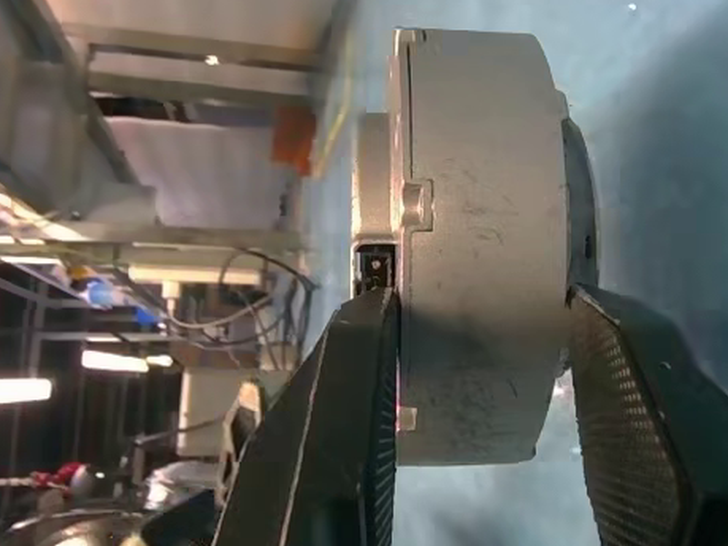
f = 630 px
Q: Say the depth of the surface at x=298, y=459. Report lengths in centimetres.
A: ~6.7 cm.
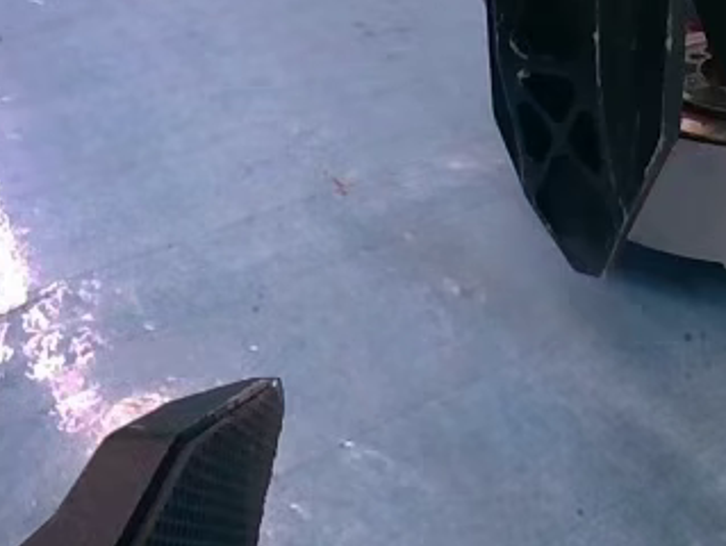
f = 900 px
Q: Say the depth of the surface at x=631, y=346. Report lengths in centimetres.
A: ~16.7 cm.
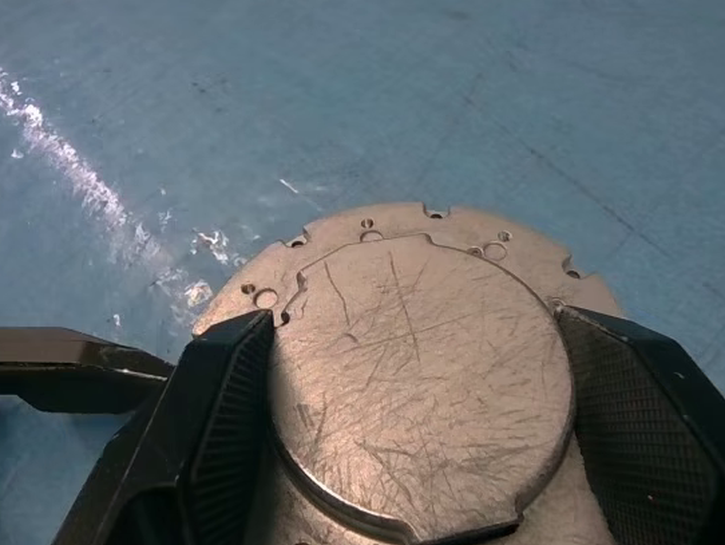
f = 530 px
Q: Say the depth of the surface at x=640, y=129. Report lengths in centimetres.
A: ~17.2 cm.
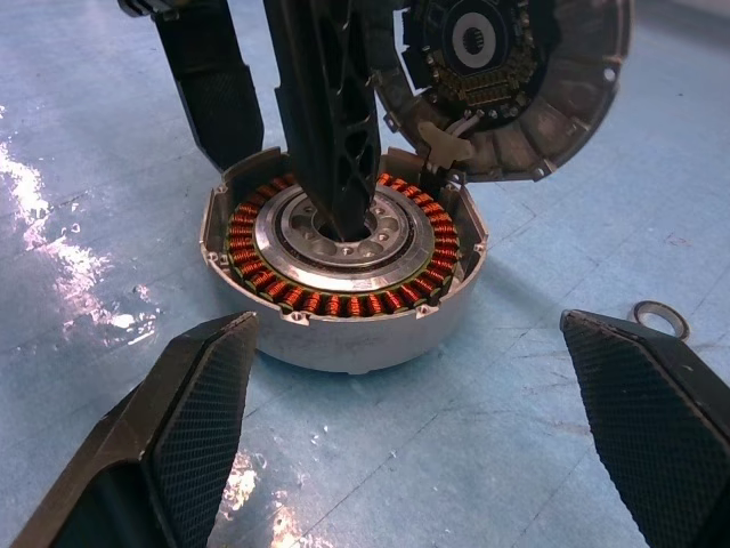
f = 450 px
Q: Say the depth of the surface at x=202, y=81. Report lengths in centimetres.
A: ~16.5 cm.
